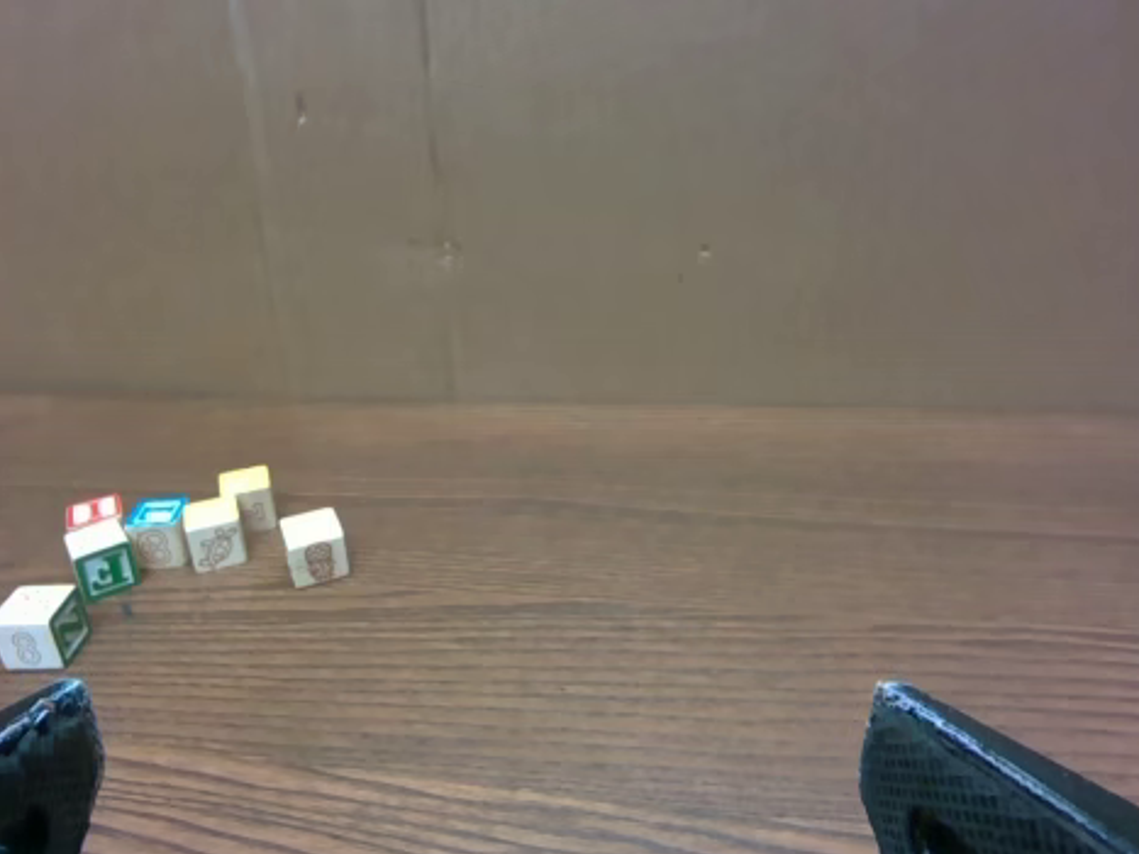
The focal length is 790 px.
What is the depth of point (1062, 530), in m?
0.44
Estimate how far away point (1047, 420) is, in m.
0.56
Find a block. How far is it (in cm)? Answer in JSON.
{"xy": [40, 630], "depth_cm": 37.9}
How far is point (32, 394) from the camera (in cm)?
74.5
